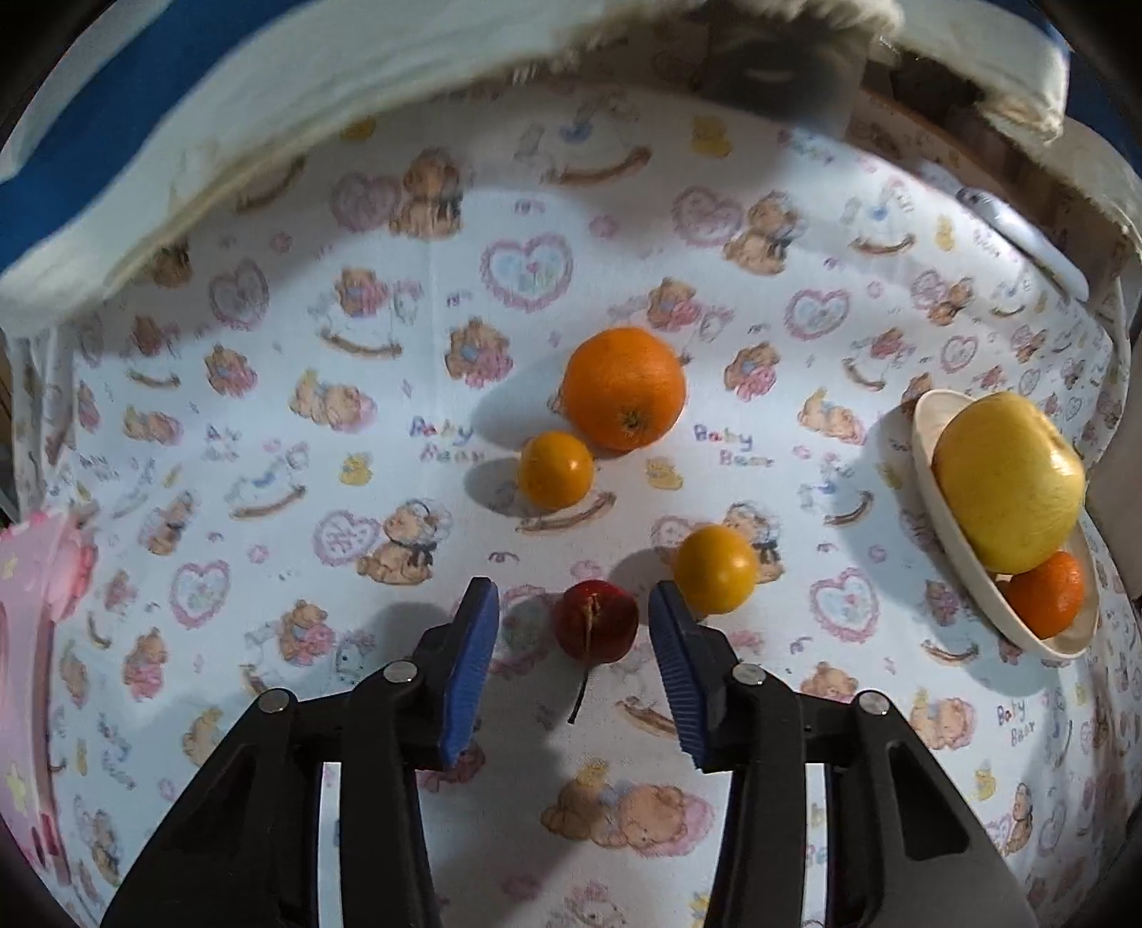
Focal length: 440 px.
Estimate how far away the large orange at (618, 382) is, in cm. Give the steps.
Actual span ~ 4.9 cm
Endpoints: (581, 343), (665, 433)
Span in pixels = sqrt((665 - 581)**2 + (433 - 343)**2) = 123 px
Distance = focal length * actual span / span in pixels = 440 * 4.9 / 123 = 17.5 cm
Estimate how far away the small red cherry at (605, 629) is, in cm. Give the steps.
Actual span ~ 2.6 cm
Endpoints: (560, 597), (631, 648)
Span in pixels = sqrt((631 - 560)**2 + (648 - 597)**2) = 87 px
Distance = focal length * actual span / span in pixels = 440 * 2.6 / 87 = 13.1 cm
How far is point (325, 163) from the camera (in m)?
0.116
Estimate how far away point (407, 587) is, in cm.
14.3
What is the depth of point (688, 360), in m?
0.194
